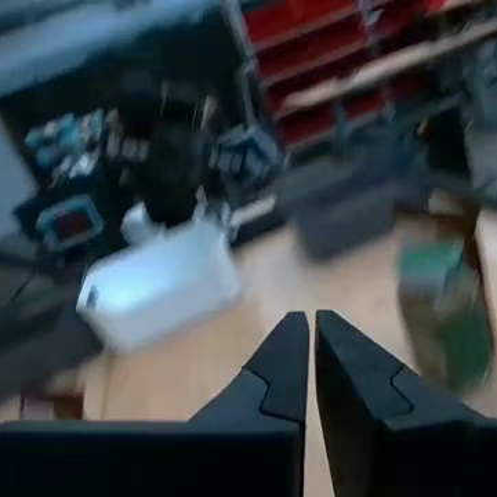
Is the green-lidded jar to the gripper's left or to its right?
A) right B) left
A
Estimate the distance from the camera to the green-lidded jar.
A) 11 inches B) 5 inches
A
